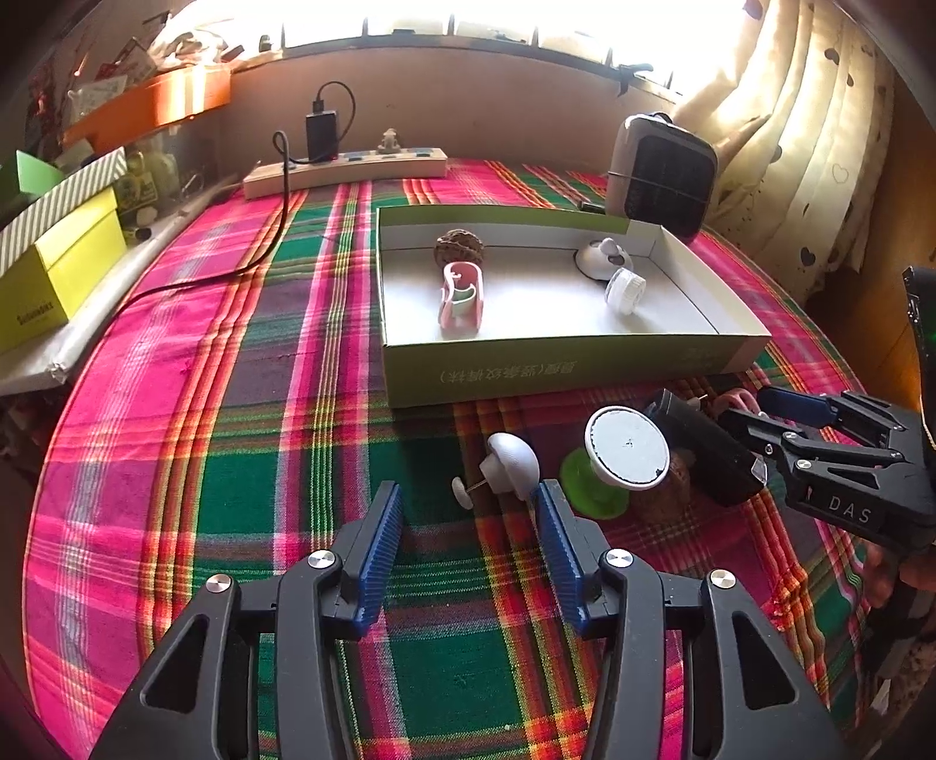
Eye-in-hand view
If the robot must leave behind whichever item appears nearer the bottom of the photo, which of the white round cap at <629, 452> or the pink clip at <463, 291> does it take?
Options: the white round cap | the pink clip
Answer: the pink clip
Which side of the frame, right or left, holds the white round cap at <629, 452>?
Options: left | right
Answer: right
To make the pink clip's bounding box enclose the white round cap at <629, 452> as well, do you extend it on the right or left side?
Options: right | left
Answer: right
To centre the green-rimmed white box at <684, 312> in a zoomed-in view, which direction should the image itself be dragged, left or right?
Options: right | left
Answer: left
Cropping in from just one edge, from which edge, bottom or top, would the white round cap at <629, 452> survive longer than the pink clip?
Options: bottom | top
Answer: top
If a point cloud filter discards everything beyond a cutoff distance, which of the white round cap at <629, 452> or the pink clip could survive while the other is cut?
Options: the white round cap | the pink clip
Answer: the white round cap
